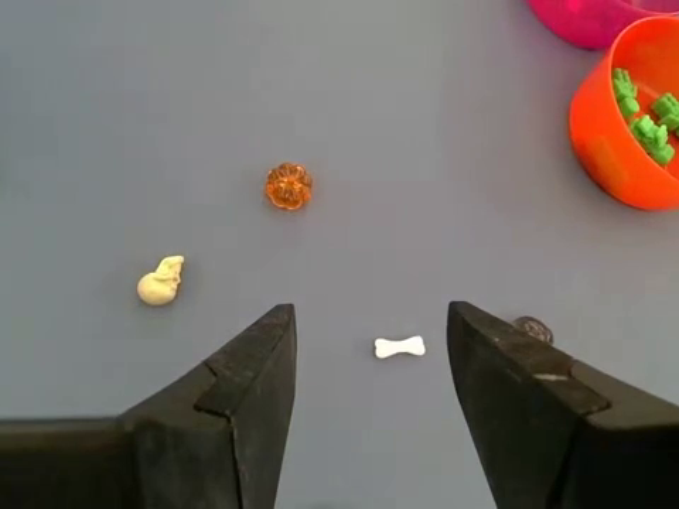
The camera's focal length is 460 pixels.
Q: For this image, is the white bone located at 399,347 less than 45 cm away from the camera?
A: Yes
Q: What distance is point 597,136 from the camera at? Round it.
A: 27 cm.
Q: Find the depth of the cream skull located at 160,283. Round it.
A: Roughly 20 cm.
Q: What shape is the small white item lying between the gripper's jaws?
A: Bone shape
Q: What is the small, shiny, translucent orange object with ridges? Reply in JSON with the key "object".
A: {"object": "pumpkin"}
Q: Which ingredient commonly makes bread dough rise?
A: Yeast
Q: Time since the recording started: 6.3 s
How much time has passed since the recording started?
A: 6.3 s
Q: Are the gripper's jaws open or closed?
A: Open
